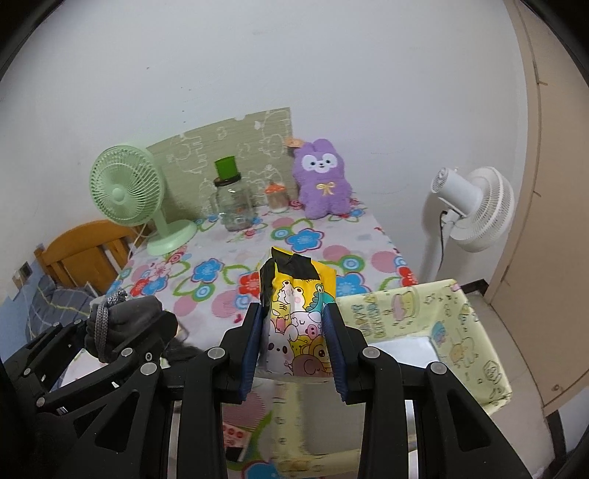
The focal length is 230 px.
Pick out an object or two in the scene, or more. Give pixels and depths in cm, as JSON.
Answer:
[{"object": "yellow patterned fabric box", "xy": [453, 332], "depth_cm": 19.2}, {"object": "white fan", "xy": [468, 206], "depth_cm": 51.9}, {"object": "yellow cartoon-print packet", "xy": [298, 317], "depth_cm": 11.1}]

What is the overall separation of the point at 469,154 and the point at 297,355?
0.926 meters

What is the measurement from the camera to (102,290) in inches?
32.21

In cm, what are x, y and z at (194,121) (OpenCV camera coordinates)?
(-28.4, -37.8, 53.3)

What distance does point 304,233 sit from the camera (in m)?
0.520

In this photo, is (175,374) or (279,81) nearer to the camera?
(175,374)

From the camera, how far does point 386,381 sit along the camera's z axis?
0.061m

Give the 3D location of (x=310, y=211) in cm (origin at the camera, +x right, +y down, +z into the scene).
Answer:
(4.4, -10.2, 56.0)

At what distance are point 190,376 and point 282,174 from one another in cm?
64.8

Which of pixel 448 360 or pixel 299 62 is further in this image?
pixel 299 62

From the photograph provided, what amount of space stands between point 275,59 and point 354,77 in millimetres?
225

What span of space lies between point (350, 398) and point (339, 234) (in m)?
0.449

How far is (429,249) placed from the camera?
84.3 cm

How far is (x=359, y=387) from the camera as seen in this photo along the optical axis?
65 millimetres

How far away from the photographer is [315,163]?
1.795ft

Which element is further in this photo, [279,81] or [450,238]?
[450,238]

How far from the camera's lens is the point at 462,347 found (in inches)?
6.71

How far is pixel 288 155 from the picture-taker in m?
0.619
